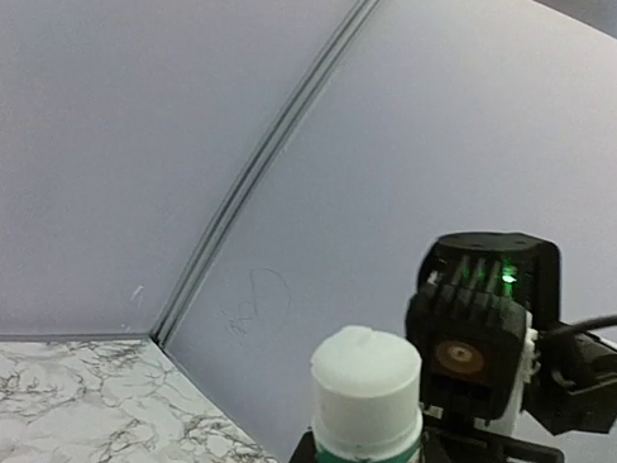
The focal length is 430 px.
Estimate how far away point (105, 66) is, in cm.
43.8
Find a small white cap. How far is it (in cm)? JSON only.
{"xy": [367, 415], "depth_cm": 6.2}
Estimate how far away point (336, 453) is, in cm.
6.6
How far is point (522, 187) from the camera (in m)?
0.648
